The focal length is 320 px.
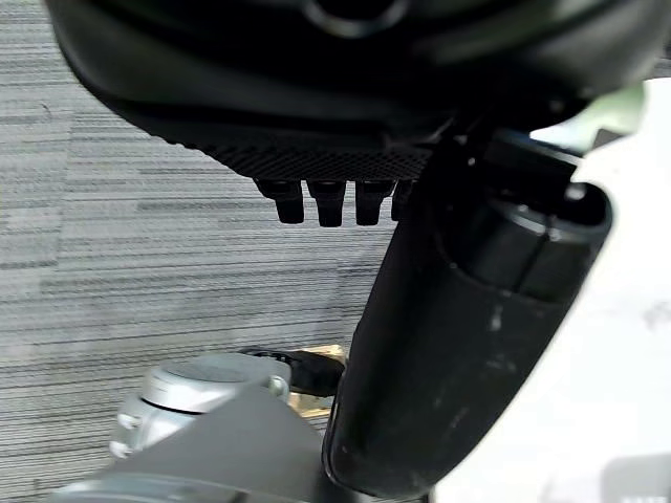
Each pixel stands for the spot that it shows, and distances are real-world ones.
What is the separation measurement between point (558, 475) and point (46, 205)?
0.803 meters

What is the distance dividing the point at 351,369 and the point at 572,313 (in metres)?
0.242

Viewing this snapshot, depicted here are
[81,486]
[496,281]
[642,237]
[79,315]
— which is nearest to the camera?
[496,281]

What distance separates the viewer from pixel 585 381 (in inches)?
9.11

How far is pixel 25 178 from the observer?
56.7 cm

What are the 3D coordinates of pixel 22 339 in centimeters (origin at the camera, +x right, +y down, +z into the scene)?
(-53.9, 11.9, 51.8)

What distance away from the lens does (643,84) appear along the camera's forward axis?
0.047 m

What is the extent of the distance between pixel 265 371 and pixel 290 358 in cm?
24.8

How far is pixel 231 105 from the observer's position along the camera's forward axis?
50 mm

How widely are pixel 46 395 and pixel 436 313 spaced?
0.708 m

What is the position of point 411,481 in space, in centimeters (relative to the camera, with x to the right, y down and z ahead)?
(1.4, 4.8, 7.2)

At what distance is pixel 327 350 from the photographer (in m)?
0.580

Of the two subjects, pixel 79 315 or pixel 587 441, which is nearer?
pixel 587 441

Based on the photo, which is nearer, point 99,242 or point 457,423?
point 457,423

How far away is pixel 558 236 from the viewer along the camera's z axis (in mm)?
43

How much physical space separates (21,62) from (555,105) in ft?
3.184

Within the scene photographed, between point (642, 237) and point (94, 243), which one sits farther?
point (94, 243)

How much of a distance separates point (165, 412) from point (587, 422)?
302 millimetres

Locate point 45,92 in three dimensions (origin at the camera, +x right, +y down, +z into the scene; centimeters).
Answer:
(-59.4, -33.8, 60.9)

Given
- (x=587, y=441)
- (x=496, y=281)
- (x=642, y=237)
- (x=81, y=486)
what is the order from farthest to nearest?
(x=642, y=237) > (x=587, y=441) > (x=81, y=486) > (x=496, y=281)

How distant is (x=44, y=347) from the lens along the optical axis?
1.709 ft

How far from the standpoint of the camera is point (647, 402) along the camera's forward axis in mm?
237

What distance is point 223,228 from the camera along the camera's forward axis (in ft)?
1.988
